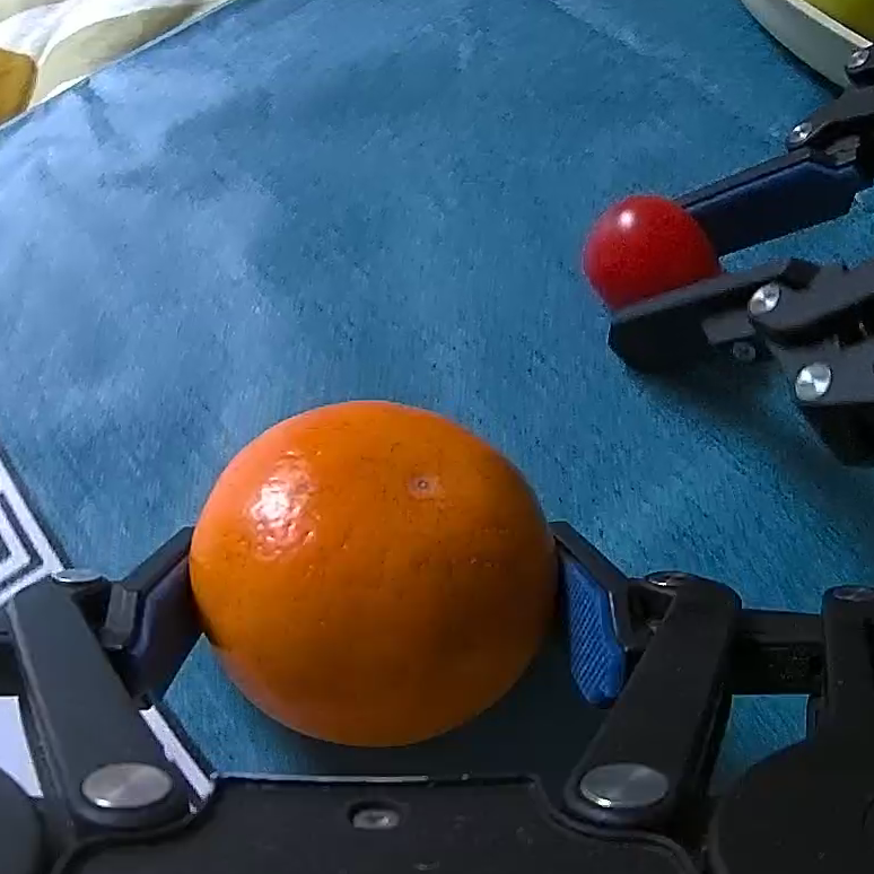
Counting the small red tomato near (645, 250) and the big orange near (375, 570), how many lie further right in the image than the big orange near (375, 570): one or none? One
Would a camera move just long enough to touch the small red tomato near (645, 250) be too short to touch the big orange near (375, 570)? No
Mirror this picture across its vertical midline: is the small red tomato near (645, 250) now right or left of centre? Left
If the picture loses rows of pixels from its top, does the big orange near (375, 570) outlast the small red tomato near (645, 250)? Yes
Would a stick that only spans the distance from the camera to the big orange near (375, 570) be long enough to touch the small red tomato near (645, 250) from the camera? No
